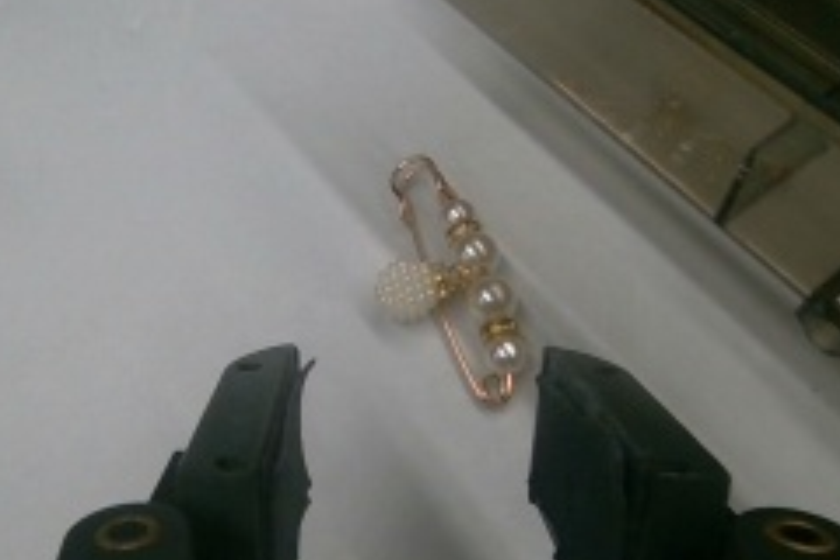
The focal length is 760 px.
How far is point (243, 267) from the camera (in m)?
0.160
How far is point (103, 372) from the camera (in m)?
0.153
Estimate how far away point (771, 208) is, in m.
0.101
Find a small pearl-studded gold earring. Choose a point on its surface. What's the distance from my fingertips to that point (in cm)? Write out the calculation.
Where the fingertips would meet: at (419, 432), depth ≈ 11.2 cm
Small pearl-studded gold earring: at (418, 285), depth ≈ 14.5 cm
Ahead = object depth - fingertip depth = 14.5 - 11.2 = 3.3 cm
Right of the fingertips ≈ 0.2 cm
Down from the fingertips ≈ -2.6 cm
Distance = √(ahead² + right² + down²) = √(3.3² + 0.2² + (-2.6)²) = 4.2 cm
